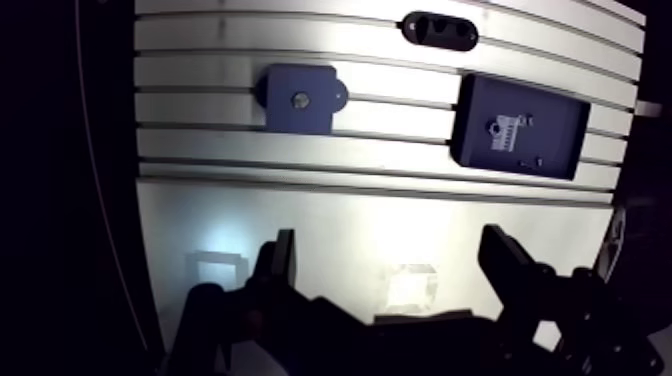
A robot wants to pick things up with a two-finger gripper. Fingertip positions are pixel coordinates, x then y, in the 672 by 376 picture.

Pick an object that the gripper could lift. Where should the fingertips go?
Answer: [[263, 94], [339, 100]]

